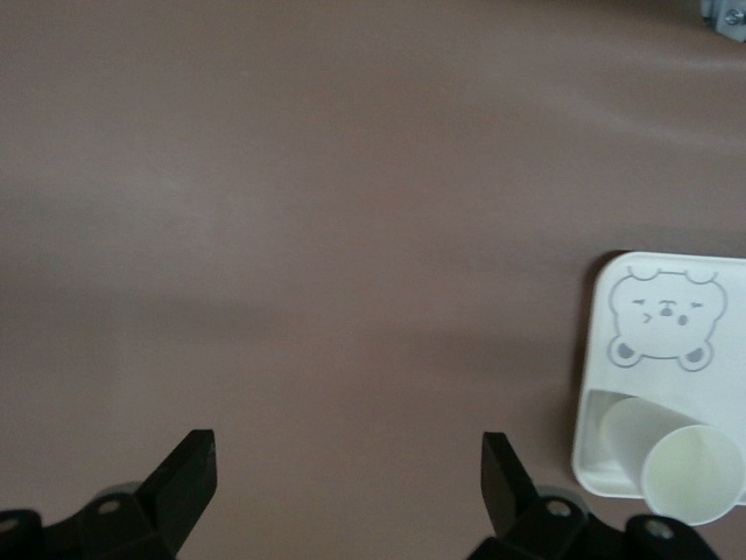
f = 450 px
how far should the hand go to the side and up or down to be in front of the cup
Give it in centimetres. 24.8 to the right / 9.4 down
How deep is the cup relative to the fingertips, in the gripper's pointing direction? Give it in centimetres. 17.1
